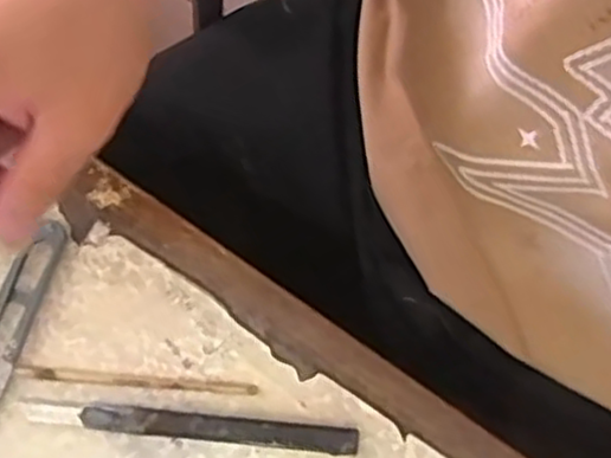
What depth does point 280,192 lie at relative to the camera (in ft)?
1.73

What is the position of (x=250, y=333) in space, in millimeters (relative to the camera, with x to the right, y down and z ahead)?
(-27, 49, 400)

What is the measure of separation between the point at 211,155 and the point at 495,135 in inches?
8.73

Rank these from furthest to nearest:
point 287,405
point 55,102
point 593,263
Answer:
1. point 287,405
2. point 593,263
3. point 55,102

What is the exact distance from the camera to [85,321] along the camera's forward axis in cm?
40.6

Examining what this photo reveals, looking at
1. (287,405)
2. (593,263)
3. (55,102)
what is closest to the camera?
(55,102)

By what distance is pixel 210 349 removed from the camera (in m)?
0.40

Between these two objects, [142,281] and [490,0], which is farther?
[142,281]

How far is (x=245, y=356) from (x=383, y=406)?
6.8 cm

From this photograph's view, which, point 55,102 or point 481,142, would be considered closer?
point 55,102

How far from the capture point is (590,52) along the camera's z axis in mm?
295

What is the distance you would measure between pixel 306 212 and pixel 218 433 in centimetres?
18.1

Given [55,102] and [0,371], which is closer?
[55,102]

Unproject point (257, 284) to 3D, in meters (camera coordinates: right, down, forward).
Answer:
(-0.024, 0.027, 0.406)

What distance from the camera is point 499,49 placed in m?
0.32

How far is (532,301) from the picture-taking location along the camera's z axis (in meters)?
0.40

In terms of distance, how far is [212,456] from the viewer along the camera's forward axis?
0.39 metres

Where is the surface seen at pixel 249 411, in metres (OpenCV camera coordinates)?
(-0.027, 0.085, 0.394)

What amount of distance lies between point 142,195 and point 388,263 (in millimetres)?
155

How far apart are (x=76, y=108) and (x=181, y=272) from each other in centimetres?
11.8

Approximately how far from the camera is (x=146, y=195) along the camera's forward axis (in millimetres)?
422

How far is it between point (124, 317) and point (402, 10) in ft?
0.73

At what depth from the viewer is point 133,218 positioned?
41.9cm
